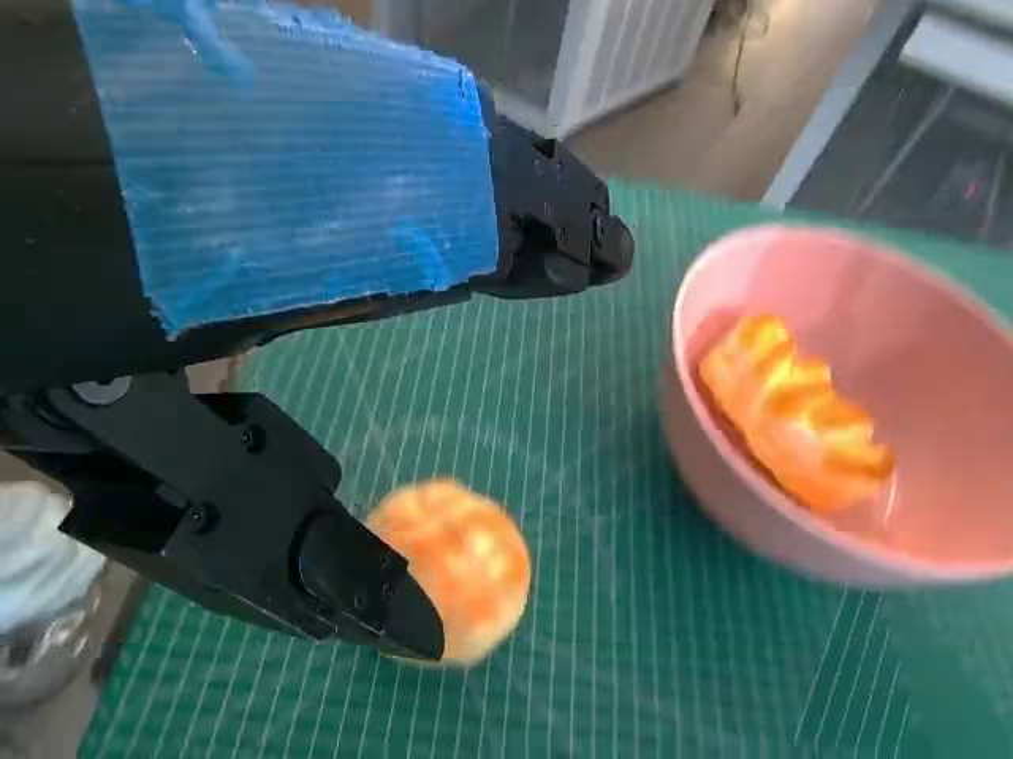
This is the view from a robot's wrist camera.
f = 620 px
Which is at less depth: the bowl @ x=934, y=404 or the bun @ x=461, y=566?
bun

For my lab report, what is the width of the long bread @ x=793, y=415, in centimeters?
5.5

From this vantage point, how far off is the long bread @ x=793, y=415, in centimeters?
30.0

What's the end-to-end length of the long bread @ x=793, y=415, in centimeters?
10.4

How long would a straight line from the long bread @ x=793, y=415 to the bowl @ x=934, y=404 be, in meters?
0.098

